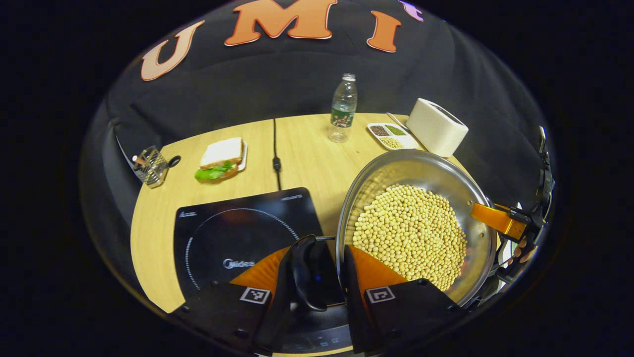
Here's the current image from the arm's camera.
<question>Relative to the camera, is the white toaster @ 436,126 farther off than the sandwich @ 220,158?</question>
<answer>yes</answer>
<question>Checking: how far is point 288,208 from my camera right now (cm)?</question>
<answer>25.5 cm</answer>
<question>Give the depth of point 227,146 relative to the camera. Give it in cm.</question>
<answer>36.2 cm</answer>
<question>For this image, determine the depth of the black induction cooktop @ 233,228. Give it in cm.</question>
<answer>22.4 cm</answer>
